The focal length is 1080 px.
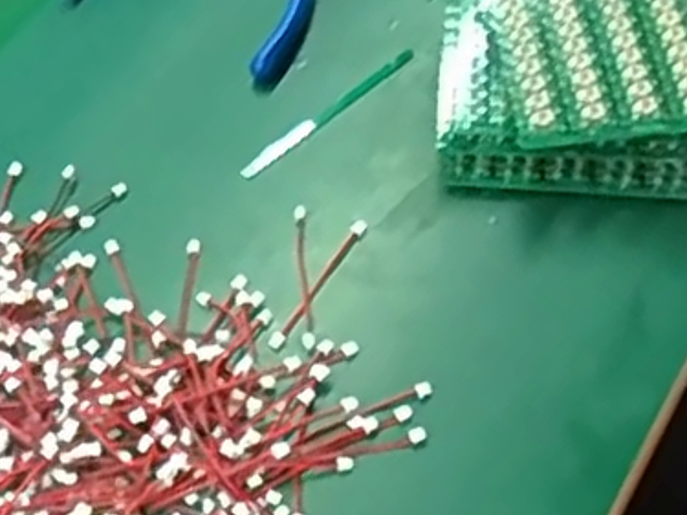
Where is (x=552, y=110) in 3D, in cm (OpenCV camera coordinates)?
(7.2, -5.0, 37.6)

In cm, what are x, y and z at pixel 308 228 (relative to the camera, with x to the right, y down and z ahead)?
(-1.3, -1.1, 39.3)

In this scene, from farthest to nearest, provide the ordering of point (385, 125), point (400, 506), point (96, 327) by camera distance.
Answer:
1. point (385, 125)
2. point (96, 327)
3. point (400, 506)

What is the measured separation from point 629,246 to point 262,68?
158 mm

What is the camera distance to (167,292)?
38.2cm

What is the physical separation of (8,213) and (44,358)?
2.55 inches

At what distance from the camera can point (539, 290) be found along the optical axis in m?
0.377

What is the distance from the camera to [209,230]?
0.394m

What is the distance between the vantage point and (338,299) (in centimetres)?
37.6

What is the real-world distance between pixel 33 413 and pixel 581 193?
0.681 ft

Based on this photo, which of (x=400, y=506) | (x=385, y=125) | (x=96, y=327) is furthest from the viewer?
(x=385, y=125)

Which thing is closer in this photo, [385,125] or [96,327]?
[96,327]

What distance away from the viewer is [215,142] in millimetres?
419

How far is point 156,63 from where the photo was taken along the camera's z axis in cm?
44.2

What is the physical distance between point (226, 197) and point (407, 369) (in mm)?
97

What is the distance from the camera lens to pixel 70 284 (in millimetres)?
383

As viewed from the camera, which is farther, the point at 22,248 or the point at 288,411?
the point at 22,248

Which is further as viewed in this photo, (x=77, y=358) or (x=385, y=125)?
(x=385, y=125)

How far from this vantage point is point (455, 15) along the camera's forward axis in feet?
1.361

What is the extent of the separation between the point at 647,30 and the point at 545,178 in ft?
0.208

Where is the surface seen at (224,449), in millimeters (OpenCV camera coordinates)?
(-38, 61, 340)

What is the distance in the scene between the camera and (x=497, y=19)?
402 mm

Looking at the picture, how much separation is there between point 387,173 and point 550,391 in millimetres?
105
